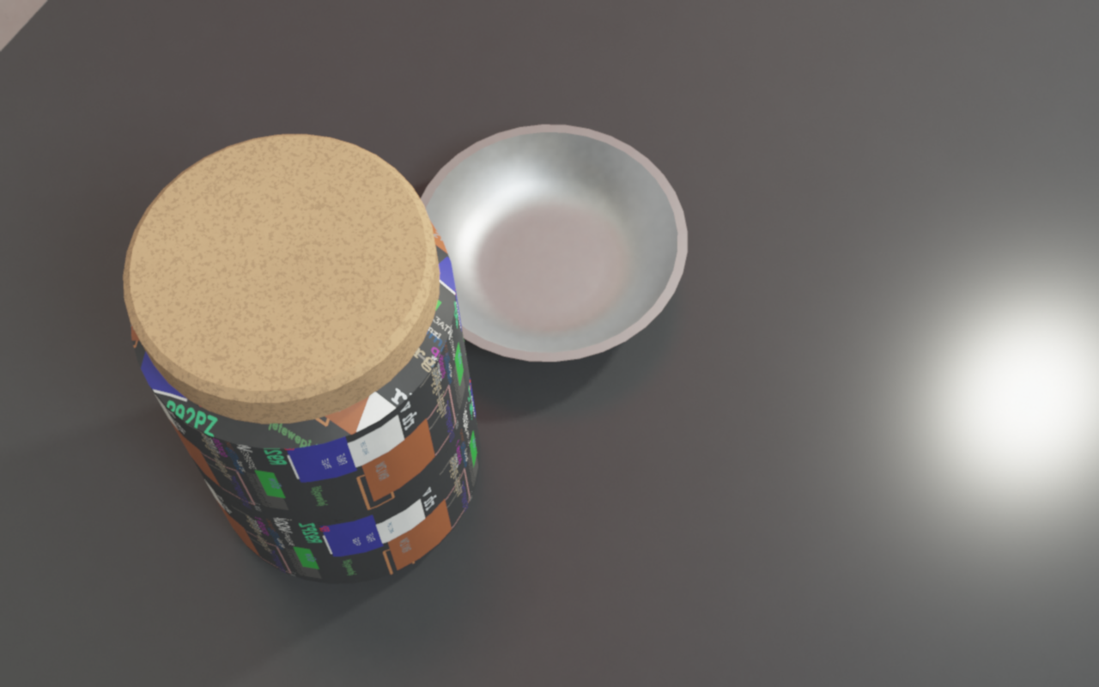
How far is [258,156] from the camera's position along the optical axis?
1.187 feet

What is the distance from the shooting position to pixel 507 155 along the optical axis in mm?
489

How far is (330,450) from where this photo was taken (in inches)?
13.86

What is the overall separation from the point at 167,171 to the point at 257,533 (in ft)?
0.510

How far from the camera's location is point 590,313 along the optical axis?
18.67 inches

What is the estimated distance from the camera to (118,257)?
49.3cm

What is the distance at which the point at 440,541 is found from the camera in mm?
436

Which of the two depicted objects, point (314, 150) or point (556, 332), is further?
point (556, 332)

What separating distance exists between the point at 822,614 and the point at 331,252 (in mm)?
182

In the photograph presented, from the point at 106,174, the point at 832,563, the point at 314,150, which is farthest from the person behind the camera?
the point at 106,174

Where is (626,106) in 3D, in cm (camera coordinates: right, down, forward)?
(2.6, -8.1, 51.6)

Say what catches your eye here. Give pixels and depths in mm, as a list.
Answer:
- jar (309, 353): 336 mm

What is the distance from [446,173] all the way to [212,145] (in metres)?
0.089

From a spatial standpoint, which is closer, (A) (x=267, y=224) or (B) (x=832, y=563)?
(A) (x=267, y=224)

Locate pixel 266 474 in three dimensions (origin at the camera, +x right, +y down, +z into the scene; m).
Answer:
(-0.068, 0.032, 0.362)

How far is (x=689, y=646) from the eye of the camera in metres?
0.427

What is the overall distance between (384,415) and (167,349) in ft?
0.168

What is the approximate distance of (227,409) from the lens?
33.9cm
